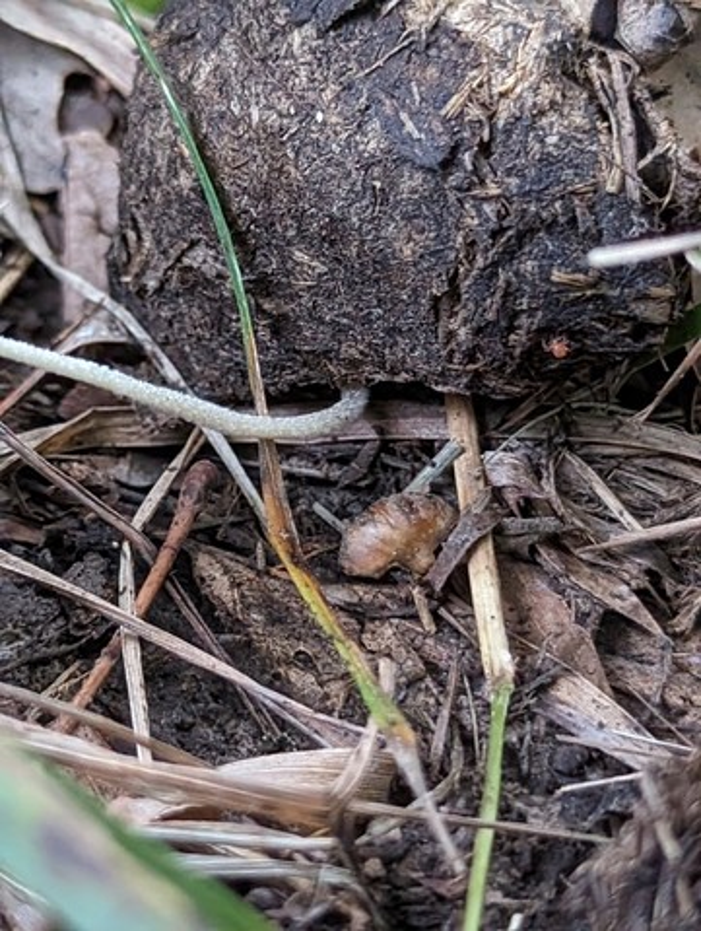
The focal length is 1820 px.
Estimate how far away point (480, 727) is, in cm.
15.1
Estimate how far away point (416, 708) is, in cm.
15.3
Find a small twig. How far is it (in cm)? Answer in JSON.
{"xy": [152, 580], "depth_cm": 16.3}
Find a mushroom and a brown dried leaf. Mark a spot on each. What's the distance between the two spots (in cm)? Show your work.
Mushroom: pixel (397, 535), depth ≈ 16.1 cm
Brown dried leaf: pixel (550, 620), depth ≈ 15.8 cm
Difference across the image ≈ 1.5 cm
Depth difference = 16.1 - 15.8 = 0.3 cm
Distance = √(difference across the image² + depth difference²) = √(1.5² + 0.3²) = 1.5 cm
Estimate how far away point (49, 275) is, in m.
0.20
